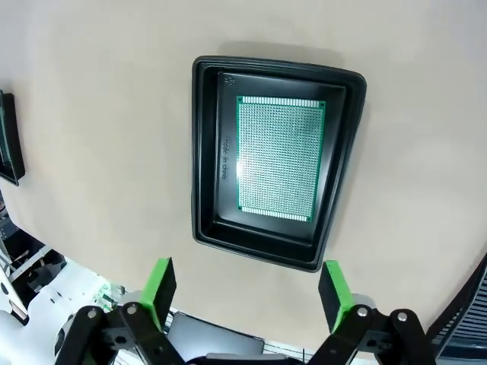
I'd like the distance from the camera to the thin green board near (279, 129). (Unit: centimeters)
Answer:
24.0 centimeters
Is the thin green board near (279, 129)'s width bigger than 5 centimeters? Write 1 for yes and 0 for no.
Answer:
1
